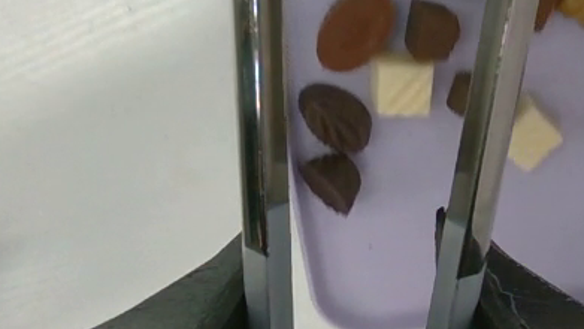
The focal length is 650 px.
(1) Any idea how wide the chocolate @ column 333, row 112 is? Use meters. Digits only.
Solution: 0.024
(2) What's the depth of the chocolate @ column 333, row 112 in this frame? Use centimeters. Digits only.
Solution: 27.3
